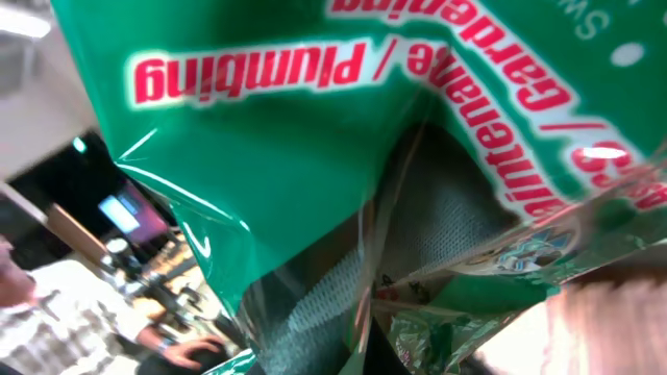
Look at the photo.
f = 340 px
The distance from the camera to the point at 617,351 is 0.36 metres.
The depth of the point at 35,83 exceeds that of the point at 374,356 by 2.22 metres.
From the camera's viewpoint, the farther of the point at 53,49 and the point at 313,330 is the point at 53,49.
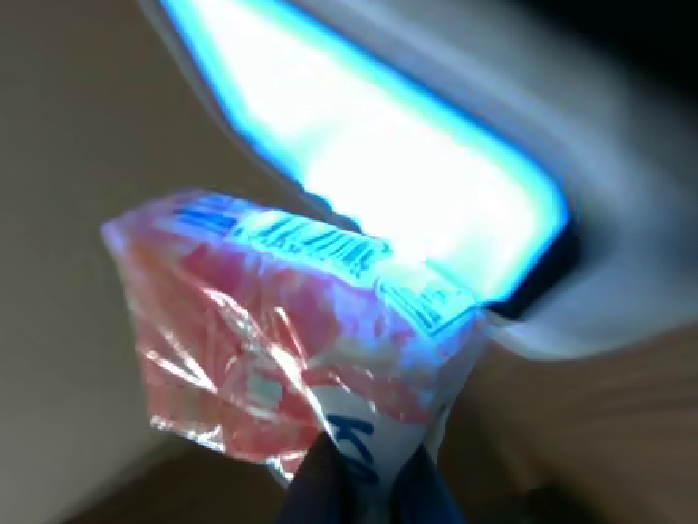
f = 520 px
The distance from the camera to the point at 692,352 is 0.17 metres.
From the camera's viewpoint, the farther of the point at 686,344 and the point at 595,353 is the point at 595,353.
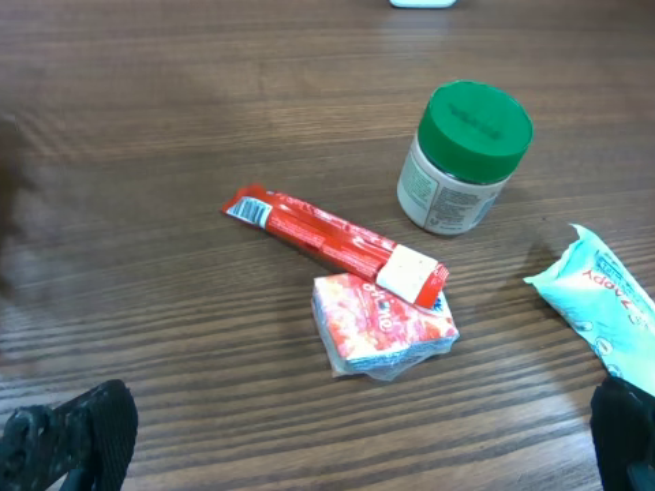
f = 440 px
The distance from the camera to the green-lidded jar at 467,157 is 0.24 metres.
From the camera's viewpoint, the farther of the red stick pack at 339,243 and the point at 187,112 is the point at 187,112.
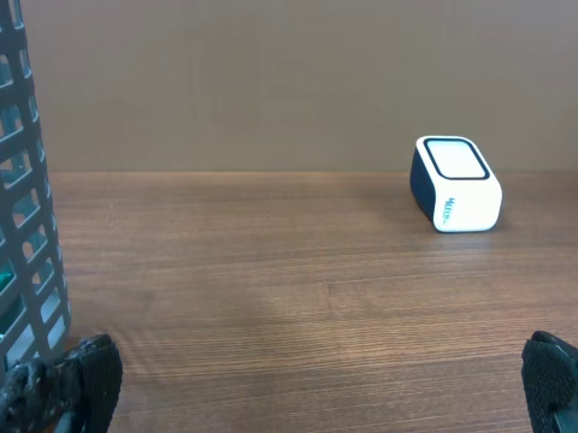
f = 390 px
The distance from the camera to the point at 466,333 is 0.33 metres.
